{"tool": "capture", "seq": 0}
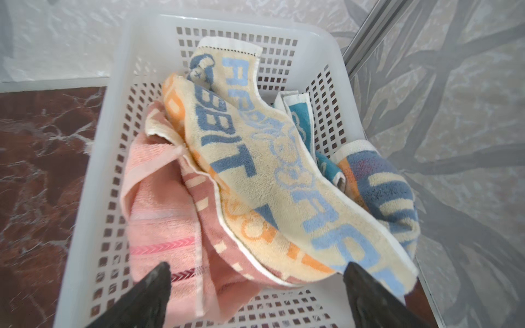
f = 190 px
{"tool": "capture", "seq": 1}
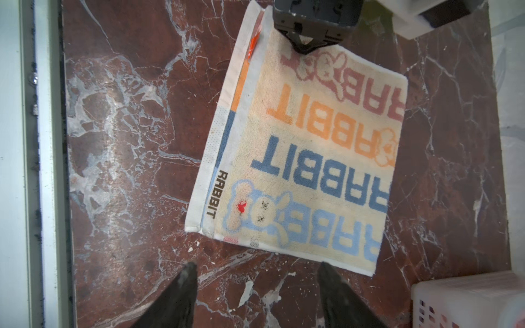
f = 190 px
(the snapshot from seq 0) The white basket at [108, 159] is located 6.1 inches from the end effector's fingertips.
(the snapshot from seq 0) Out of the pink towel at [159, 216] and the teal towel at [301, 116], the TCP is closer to the pink towel.
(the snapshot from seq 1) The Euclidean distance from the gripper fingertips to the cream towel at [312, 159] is 6.7 inches.
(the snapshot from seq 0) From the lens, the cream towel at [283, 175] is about 7.1 inches away.
